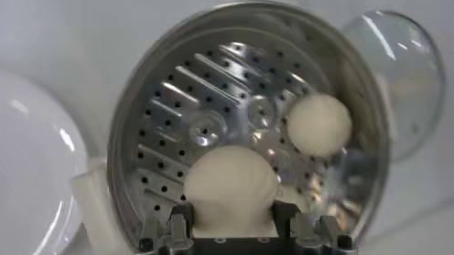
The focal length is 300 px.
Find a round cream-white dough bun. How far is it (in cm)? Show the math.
Location: (319, 118)
Opposite edges: (287, 125), (351, 125)
Apparent size = 351 - 287 = 64 px
Actual size ≈ 7.4 cm
Distance = focal length * actual size / apparent size = 300 * 7.4 / 64 = 34.7 cm
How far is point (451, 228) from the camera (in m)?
0.65
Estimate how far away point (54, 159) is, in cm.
43.4
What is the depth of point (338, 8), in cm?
54.9
